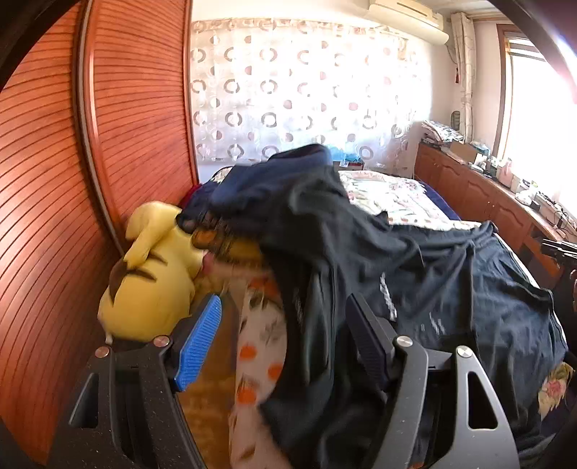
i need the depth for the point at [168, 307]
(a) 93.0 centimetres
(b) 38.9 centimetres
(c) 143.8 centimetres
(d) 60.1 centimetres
(b) 38.9 centimetres

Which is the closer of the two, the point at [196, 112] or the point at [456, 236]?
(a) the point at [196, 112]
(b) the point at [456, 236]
(b) the point at [456, 236]

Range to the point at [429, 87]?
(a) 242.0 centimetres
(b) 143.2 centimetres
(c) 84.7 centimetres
(b) 143.2 centimetres

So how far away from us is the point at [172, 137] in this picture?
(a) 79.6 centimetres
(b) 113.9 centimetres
(a) 79.6 centimetres

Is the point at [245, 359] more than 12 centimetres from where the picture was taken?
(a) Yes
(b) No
(a) Yes

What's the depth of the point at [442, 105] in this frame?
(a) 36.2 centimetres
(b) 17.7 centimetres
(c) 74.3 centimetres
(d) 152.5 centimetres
(d) 152.5 centimetres

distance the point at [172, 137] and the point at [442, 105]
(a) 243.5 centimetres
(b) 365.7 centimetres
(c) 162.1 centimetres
(a) 243.5 centimetres

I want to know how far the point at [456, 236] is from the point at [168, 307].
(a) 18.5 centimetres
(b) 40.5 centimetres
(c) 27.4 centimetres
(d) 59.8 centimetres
(d) 59.8 centimetres

